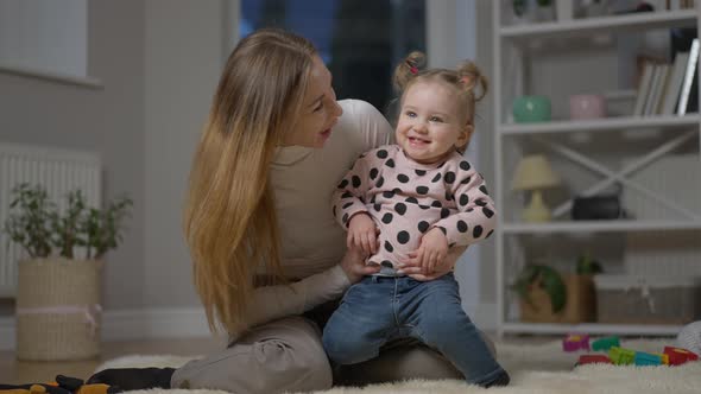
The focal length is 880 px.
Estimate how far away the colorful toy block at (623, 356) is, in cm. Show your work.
Edge pixels: (607, 354), (634, 358)
Actual span ≈ 5.8 cm
Span in the image = √((634 − 607)² + (358 − 354)²) = 27 px
Distance from the camera = focal length × actual span / span in the image = 880 × 5.8 / 27 = 189.0 cm
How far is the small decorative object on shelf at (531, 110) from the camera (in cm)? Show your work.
Edge pixels: (512, 109), (551, 109)
Actual span ≈ 14.3 cm
Span in the image = 551 − 512 = 39 px
Distance from the camera = focal length × actual span / span in the image = 880 × 14.3 / 39 = 322.7 cm
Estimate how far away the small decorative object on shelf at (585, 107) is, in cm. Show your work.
Edge pixels: (569, 107), (605, 107)
Actual span ≈ 13.2 cm
Span in the image = 605 − 569 = 36 px
Distance from the camera = focal length × actual span / span in the image = 880 × 13.2 / 36 = 322.7 cm
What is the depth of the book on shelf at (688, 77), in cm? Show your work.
Edge pixels: (697, 38), (680, 115)
Actual span ≈ 27.8 cm
Span in the image = √((697 − 680)² + (115 − 38)²) = 79 px
Distance from the camera = focal length × actual span / span in the image = 880 × 27.8 / 79 = 309.7 cm
